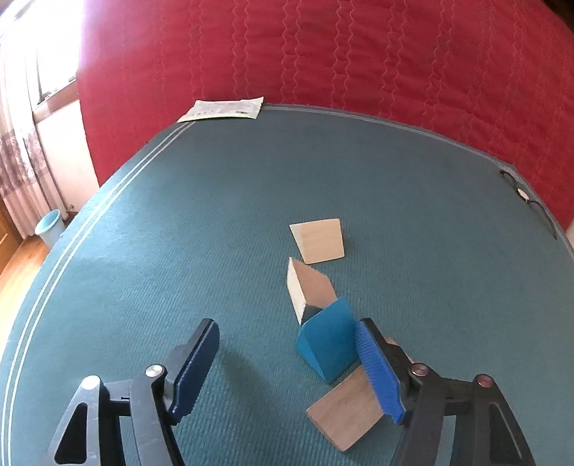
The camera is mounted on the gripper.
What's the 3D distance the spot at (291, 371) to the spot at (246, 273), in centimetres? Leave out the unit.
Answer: 7.0
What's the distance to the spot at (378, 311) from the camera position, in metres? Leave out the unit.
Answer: 0.138
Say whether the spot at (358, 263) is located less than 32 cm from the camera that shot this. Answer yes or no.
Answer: Yes.
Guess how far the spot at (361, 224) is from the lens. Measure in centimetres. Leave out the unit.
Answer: 19.5
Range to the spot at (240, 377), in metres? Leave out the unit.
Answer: 0.107
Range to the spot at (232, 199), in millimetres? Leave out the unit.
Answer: 211
